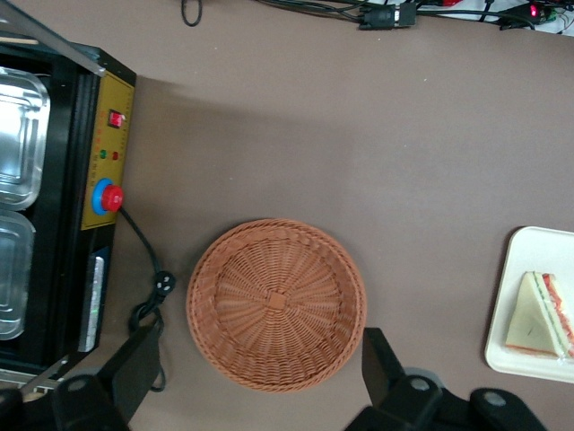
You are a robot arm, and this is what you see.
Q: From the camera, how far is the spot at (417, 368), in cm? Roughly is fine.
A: It's 63 cm away.
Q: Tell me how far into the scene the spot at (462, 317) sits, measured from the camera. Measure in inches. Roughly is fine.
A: Maybe 24 in.
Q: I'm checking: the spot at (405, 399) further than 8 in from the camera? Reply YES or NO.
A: NO
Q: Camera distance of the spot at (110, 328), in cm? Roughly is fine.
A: About 63 cm.
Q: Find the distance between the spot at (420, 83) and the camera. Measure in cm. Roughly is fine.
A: Its depth is about 58 cm.
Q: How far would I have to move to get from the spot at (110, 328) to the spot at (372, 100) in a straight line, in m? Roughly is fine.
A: Approximately 0.62 m.
